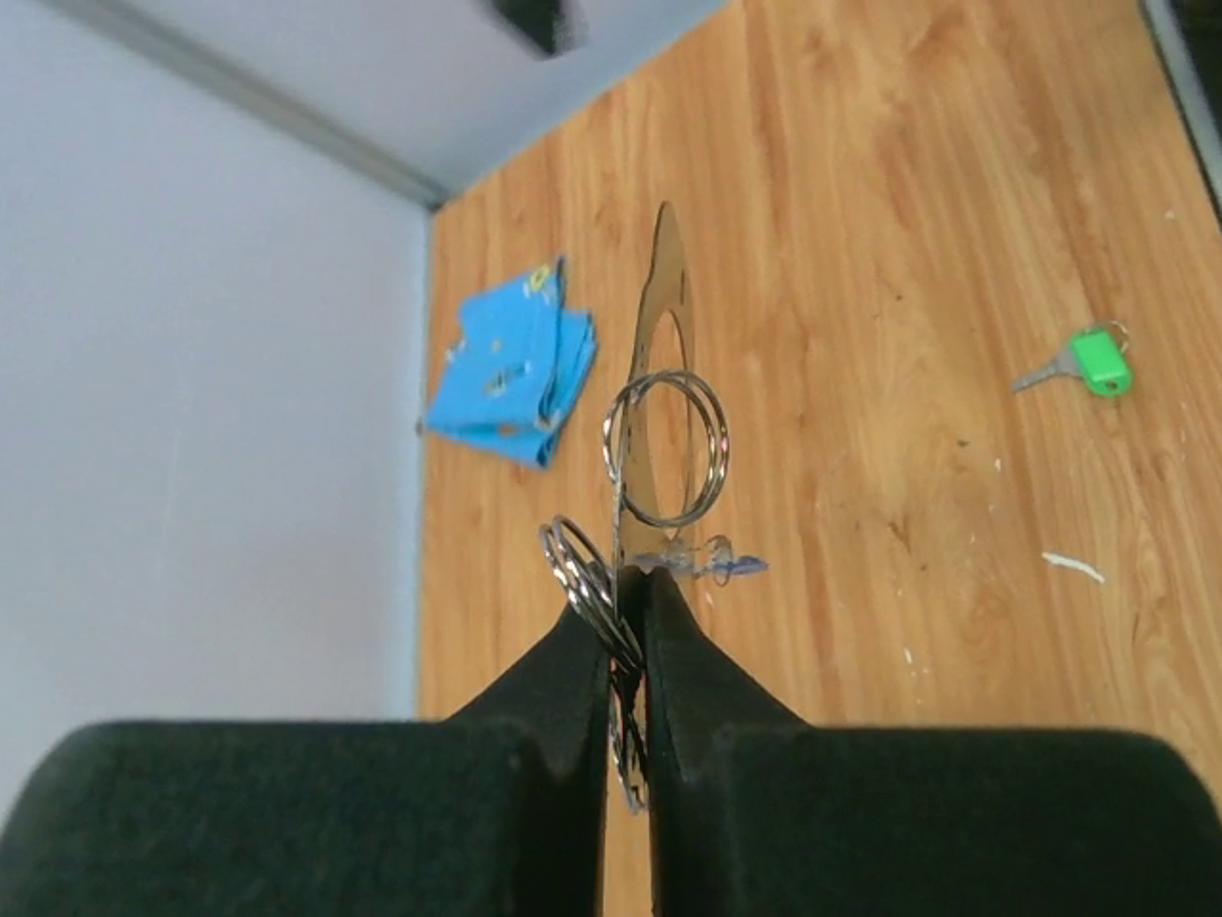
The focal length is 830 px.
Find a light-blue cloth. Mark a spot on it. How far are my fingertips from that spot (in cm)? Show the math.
Where the fingertips would meet: at (631, 569), depth ≈ 14.9 cm
Light-blue cloth: at (522, 352), depth ≈ 78.2 cm
Ahead = object depth − fingertip depth = 78.2 − 14.9 = 63.3 cm
Right of the fingertips ≈ -10.6 cm
Down from the fingertips ≈ -12.7 cm
Distance = √(ahead² + right² + down²) = √(63.3² + (-10.6)² + (-12.7)²) = 65.4 cm
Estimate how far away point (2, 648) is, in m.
0.58
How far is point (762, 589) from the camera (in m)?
0.57
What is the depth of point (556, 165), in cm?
84.6
